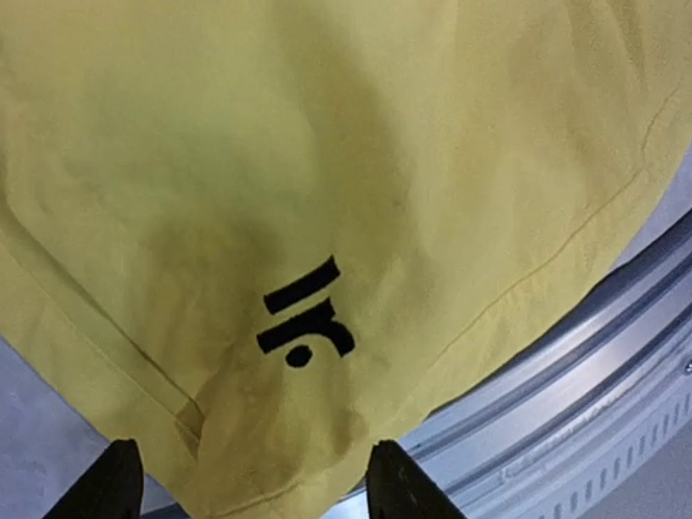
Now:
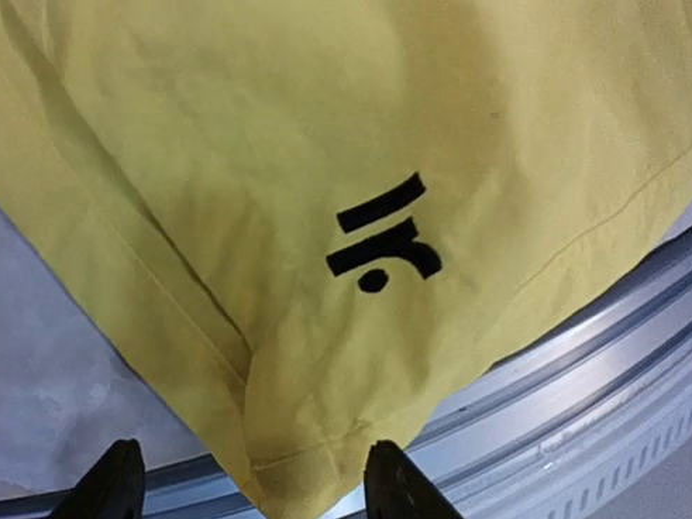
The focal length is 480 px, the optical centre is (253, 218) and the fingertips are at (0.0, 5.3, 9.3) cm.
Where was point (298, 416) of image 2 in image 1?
[243, 475]
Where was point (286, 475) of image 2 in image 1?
out of view
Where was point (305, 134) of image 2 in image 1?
[228, 229]
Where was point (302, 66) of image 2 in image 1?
[220, 168]
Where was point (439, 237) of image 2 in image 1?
[352, 318]
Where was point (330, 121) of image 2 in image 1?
[250, 215]
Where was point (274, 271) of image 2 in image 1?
[213, 349]
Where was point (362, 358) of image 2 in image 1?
[293, 424]
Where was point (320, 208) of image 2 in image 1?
[248, 292]
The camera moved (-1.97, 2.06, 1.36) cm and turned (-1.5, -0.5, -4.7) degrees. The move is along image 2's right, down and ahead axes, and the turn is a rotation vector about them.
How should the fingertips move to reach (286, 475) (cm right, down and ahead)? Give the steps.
In image 1: out of view, so can't triangulate
Estimated depth ≈ 11.5 cm
Right of the camera ≈ 0.9 cm
Down from the camera ≈ 6.8 cm
From the fingertips = (right, down, depth) - fingertips = (0.9, 6.8, 11.5) - (0.0, 5.3, 9.3) = (0.9, 1.5, 2.2) cm
Between the fingers? no
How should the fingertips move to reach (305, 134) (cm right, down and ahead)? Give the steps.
In image 1: (228, 229)
Lens distortion: small
With the camera's turn undone = (228, 229) rotated by (1.5, 0.5, 4.7) degrees = (232, 215)
Shift in y = 215 - 134 = 81 px
Pixels from centre = 215 - 218 = -3 px
Depth = (focal length · move down - pixels from centre · move ahead) / shift = (480 · 2.06 - (-3) · 1.36) / 81 = (988.8 - (-4.08)) / 81 = 992.88 / 81 = 12.3 cm
Right of the camera = (x - centre x) · depth / focal length = (305 - 253) · 12.3 / 480 = 1.3 cm
Down from the camera = (y - centre y) · depth / focal length = (134 - 218) · 12.3 / 480 = -2.2 cm
From the fingertips = (right, down, depth) - fingertips = (1.3, -2.2, 12.3) - (0.0, 5.3, 9.3) = (1.3, -7.5, 3.0) cm
Between the fingers? no
